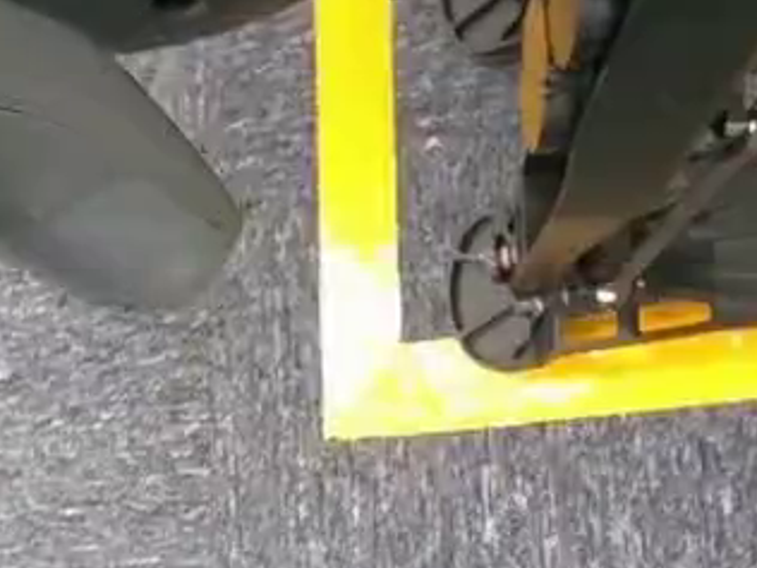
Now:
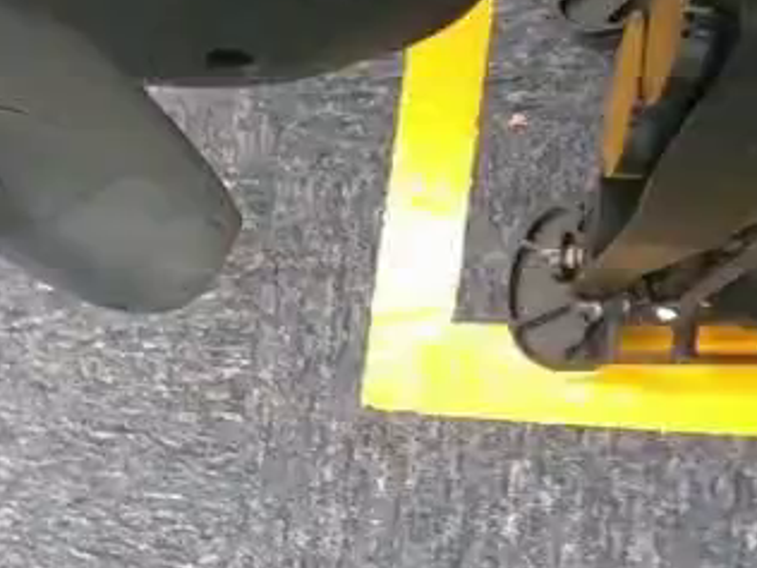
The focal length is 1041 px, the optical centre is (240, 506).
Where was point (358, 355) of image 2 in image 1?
[314, 391]
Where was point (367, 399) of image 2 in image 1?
[330, 431]
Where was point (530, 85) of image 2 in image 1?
[439, 109]
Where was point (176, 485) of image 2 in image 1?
[152, 548]
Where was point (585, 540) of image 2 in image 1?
[566, 532]
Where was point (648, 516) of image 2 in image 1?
[622, 498]
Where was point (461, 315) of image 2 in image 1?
[407, 336]
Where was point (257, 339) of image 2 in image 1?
[213, 391]
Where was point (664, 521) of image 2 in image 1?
[639, 500]
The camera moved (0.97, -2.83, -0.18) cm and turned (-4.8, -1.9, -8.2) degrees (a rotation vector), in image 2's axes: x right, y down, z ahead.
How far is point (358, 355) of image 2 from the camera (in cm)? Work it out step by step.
In image 1: (314, 391)
Lens distortion: small
Corrected for the turn = (314, 391) rotated by (4.8, 1.9, 8.2) degrees = (372, 316)
Shift in y = 316 - 355 = -39 px
Pixels from centre = 316 - 506 = -190 px
Depth = (focal length * move down - pixels from centre * move ahead) / shift = (1041 * (-2.83) - (-190) * (-0.18)) / (-39) = (-2946.03 - 34.2) / (-39) = -2980.23 / (-39) = 76.4 cm
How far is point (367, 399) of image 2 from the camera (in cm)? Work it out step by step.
In image 1: (330, 431)
Lens distortion: small
Corrected for the turn = (330, 431) rotated by (4.8, 1.9, 8.2) degrees = (382, 359)
Shift in y = 359 - 399 = -40 px
Pixels from centre = 359 - 506 = -147 px
Depth = (focal length * move down - pixels from centre * move ahead) / shift = (1041 * (-2.83) - (-147) * (-0.18)) / (-40) = (-2946.03 - 26.46) / (-40) = -2972.49 / (-40) = 74.3 cm
